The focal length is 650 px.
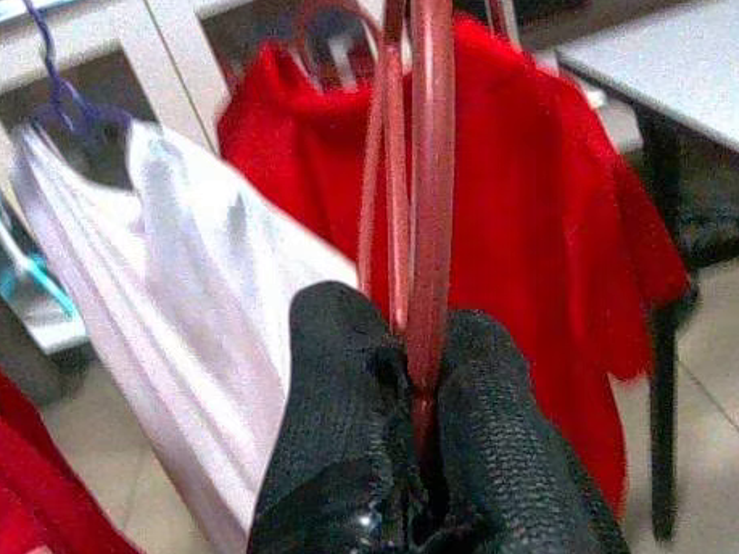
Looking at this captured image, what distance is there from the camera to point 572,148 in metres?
0.436

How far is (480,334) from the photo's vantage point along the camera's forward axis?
0.081m

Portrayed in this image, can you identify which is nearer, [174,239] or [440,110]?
[440,110]

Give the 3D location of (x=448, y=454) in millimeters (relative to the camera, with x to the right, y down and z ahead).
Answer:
(8, 18, 66)

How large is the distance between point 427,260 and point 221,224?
34.5 centimetres

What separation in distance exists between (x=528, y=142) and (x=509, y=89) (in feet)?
0.124

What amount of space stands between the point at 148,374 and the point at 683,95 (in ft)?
1.606

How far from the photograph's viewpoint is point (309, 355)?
76mm

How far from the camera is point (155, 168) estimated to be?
412 mm

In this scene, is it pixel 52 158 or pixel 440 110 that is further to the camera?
pixel 52 158

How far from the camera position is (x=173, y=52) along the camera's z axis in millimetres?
943

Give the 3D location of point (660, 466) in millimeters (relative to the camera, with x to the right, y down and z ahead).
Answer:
(377, 246, 840)

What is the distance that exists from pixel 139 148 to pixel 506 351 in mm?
379

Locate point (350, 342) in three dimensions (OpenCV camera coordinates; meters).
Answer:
(-0.002, 0.008, 0.077)

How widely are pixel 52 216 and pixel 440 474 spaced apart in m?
0.526

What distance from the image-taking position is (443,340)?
3.06 inches

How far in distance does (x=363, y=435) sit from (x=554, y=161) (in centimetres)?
40.7

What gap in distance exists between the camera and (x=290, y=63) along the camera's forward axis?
1.631 ft

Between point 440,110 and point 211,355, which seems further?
point 211,355

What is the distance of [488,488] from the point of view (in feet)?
0.198

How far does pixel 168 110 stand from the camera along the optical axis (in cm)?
98.9
